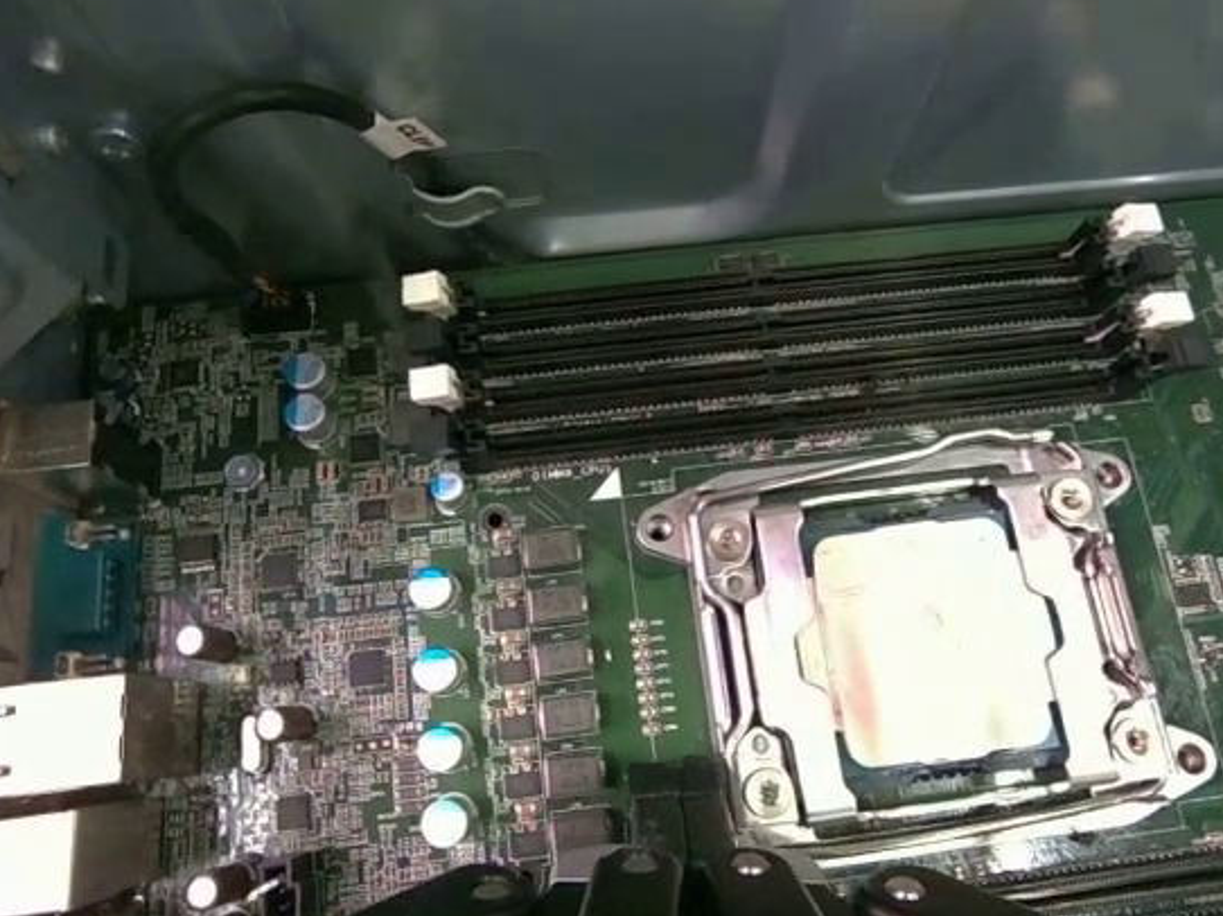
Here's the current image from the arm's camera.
**Question:** Width of the pale silver-grey square cpu greater than 1.3 inches? Answer yes or no.
**Answer:** Yes

**Question:** I'd like the distance from the camera to the green motherboard. (Unit: inches) A rough figure will do. Don't use digits.
**Answer:** Seven inches

